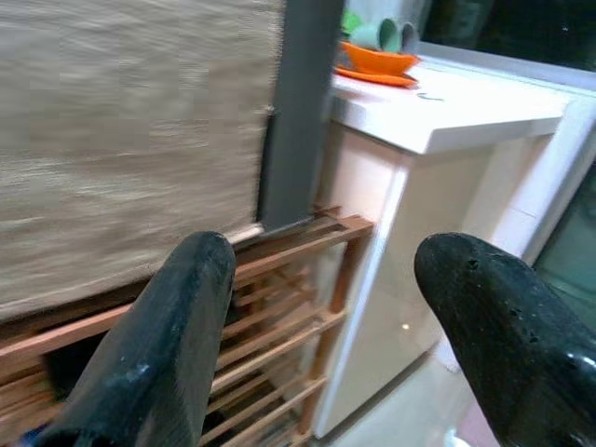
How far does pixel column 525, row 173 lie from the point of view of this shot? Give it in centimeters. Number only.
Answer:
83.1
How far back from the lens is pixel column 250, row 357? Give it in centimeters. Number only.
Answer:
56.7
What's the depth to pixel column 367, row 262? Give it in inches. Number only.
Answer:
23.0
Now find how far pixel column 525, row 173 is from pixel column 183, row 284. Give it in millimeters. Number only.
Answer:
927
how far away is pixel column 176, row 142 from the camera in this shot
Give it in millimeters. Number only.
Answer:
305
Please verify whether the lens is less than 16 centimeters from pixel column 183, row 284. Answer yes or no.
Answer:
Yes.
